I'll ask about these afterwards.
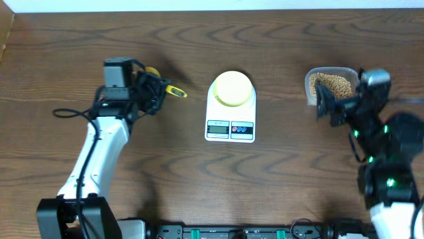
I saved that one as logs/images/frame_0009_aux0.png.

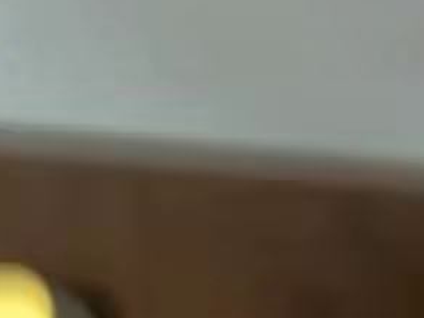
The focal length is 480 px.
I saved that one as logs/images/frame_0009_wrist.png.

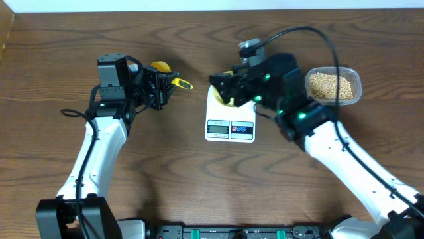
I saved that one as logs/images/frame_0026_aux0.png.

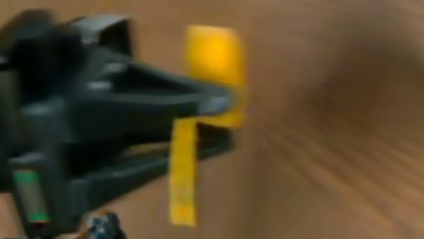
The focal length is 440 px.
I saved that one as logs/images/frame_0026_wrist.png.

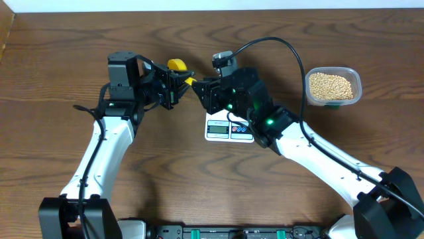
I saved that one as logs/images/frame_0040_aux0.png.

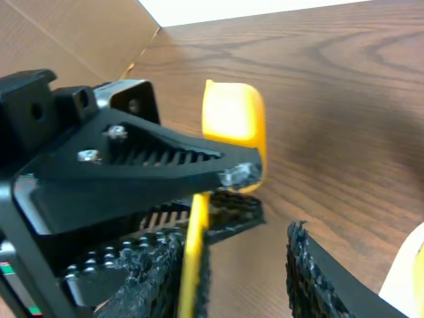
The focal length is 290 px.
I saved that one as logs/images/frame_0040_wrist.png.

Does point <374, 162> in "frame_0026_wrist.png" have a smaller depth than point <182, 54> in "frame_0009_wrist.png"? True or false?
True

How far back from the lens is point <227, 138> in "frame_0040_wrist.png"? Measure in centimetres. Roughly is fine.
13 cm

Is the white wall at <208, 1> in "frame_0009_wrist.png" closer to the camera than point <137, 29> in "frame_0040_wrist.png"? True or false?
True

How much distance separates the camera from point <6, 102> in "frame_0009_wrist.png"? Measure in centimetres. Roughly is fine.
65 cm

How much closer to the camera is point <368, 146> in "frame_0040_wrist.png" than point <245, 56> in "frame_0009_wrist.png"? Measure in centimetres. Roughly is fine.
21 cm

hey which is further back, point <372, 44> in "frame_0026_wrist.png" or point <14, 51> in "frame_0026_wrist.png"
Point <372, 44> in "frame_0026_wrist.png"

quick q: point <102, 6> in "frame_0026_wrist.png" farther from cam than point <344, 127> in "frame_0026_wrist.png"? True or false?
True

